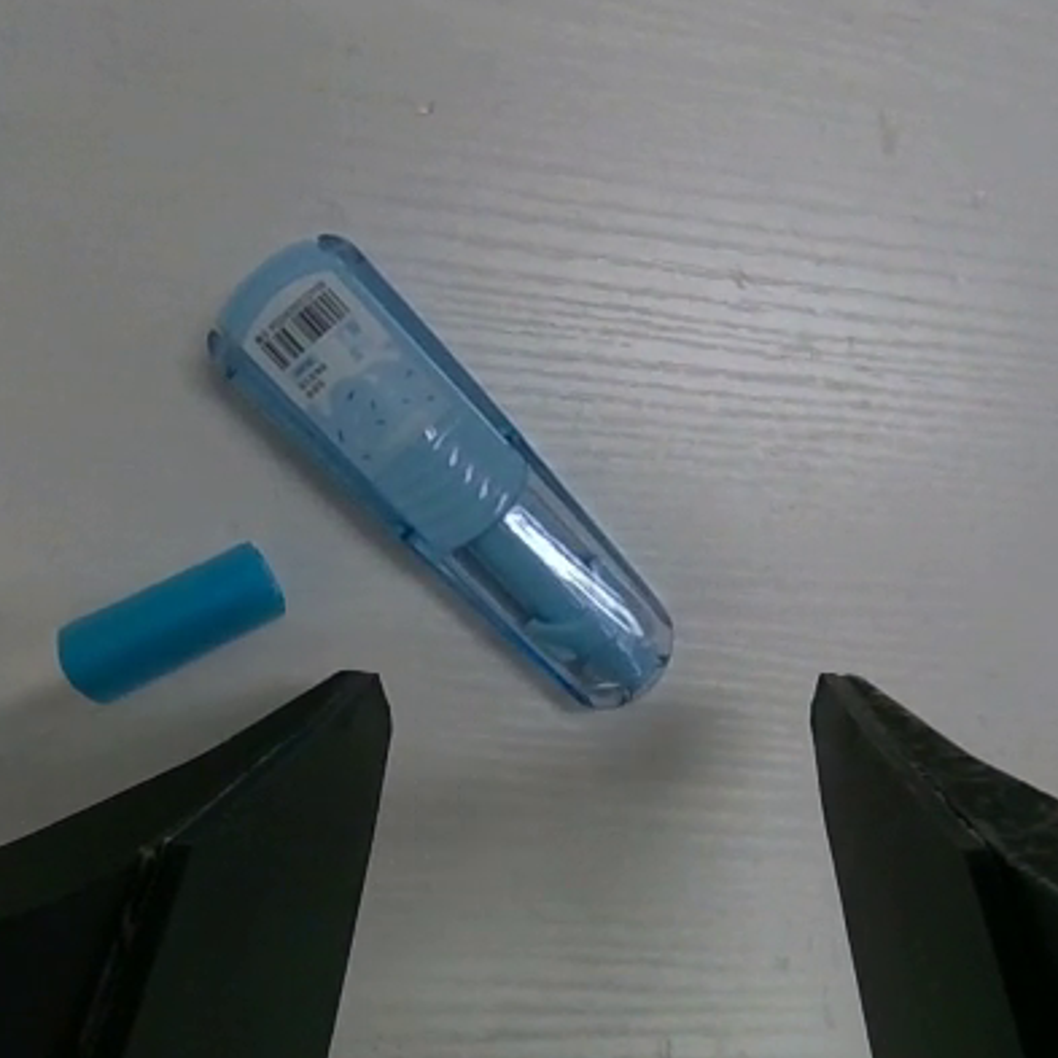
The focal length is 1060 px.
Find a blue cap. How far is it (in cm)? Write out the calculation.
Position in the image: (119, 647)
Endpoints: (64, 674), (269, 572)
Span in the image = √((269 − 64)² + (674 − 572)²) = 229 px
Actual span ≈ 3.1 cm
Depth = focal length × actual span ÷ span in the image = 1060 × 3.1 ÷ 229 = 14.3 cm
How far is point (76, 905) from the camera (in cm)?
7.1
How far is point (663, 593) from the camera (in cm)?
17.5
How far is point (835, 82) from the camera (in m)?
0.178
